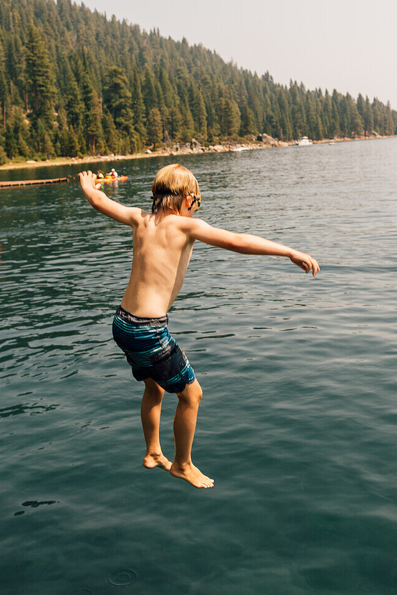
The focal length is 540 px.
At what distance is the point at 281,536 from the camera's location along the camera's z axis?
4.79m

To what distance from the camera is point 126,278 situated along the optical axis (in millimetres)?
16561

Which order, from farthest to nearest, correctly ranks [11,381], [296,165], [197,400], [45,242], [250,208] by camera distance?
[296,165] > [250,208] > [45,242] > [11,381] > [197,400]

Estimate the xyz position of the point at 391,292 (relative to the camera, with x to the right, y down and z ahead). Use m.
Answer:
(4.70, -0.12, 13.03)

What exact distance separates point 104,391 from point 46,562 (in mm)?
3735

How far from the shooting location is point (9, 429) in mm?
7312

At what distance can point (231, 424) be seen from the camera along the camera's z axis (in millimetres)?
7000

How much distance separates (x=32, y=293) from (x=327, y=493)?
11.8 metres

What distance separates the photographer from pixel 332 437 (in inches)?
257

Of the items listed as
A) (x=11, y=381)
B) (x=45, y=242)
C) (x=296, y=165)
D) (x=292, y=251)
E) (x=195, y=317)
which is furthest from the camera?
(x=296, y=165)

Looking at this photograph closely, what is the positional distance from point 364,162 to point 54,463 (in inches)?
3002

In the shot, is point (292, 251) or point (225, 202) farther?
point (225, 202)

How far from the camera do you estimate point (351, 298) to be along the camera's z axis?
41.7ft

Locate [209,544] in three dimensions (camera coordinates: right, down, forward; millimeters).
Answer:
(93, 2158, 4748)

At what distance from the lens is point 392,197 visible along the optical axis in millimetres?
32608

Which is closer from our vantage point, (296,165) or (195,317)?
(195,317)

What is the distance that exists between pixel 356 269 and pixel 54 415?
10773 millimetres

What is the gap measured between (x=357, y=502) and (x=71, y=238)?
893 inches

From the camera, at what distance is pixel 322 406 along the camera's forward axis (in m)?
7.35

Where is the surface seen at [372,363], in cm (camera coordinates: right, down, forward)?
(286, 108, 881)

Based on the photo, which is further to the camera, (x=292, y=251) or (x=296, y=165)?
(x=296, y=165)

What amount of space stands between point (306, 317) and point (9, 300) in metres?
8.05

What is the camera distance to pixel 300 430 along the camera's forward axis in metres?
6.74
